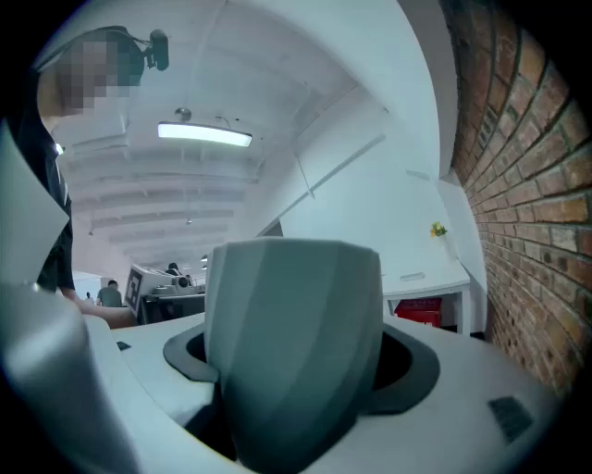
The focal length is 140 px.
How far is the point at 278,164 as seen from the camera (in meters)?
2.517

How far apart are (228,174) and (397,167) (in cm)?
304.1

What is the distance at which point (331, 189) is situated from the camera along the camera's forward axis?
5.818 ft

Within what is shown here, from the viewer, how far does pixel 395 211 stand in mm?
1212

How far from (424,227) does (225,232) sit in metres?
6.196

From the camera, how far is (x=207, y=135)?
1.294 m

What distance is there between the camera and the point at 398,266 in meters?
1.245

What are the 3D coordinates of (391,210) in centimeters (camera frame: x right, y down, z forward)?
(95.0, -27.8, 124.0)

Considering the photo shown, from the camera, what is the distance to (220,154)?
90.55 inches

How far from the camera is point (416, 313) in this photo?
75.7 centimetres

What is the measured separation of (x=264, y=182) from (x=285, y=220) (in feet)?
3.738

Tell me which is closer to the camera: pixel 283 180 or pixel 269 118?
pixel 269 118

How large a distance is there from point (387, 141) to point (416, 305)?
1543 mm

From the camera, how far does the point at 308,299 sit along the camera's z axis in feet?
0.184

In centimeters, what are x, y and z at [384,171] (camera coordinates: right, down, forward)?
(89.3, -68.5, 122.3)

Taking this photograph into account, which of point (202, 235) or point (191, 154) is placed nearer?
point (191, 154)

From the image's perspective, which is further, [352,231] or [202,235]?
[202,235]

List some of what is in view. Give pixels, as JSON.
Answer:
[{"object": "cup", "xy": [291, 348]}]
